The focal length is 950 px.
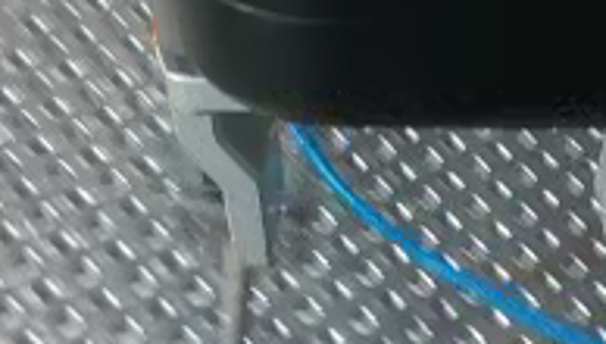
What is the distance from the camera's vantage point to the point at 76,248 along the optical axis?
1.144 feet

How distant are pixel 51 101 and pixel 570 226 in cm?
21.4

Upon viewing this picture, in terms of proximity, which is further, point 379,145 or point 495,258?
point 379,145

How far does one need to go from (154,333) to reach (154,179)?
6.5 cm

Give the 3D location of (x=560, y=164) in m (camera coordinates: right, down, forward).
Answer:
(0.109, -0.003, 0.393)

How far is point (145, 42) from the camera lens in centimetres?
41.0

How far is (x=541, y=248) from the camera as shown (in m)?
0.366

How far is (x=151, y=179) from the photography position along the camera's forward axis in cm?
36.9

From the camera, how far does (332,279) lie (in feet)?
1.148

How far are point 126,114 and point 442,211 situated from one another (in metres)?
0.132

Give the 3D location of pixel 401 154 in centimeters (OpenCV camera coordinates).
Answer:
(4.0, -0.7, 38.8)

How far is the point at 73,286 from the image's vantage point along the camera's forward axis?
340 millimetres

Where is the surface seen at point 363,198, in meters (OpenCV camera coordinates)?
(0.024, 0.010, 0.373)

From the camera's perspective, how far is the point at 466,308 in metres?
0.347

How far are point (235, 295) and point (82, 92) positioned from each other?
0.543 feet

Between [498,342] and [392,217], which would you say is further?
[392,217]

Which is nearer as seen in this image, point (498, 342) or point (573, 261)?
point (498, 342)

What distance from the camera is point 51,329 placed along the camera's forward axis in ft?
1.081

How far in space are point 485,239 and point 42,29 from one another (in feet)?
0.668

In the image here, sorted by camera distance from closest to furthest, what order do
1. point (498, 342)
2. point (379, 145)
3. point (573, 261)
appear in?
point (498, 342), point (573, 261), point (379, 145)

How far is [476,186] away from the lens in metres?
0.382

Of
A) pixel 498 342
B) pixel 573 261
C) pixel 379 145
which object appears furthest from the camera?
pixel 379 145
